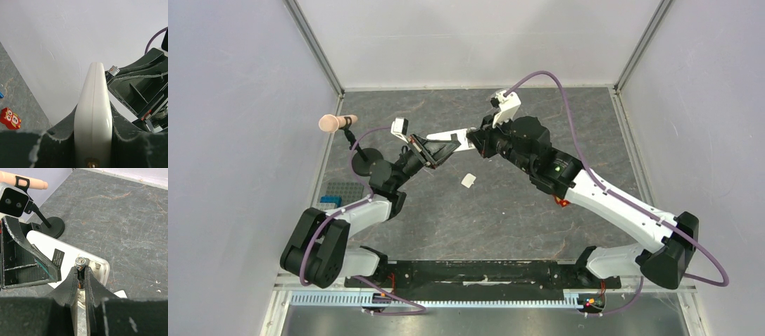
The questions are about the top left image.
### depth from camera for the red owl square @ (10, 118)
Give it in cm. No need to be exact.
46 centimetres

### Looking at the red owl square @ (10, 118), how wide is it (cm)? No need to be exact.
5 centimetres

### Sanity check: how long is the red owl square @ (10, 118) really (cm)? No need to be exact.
7 centimetres

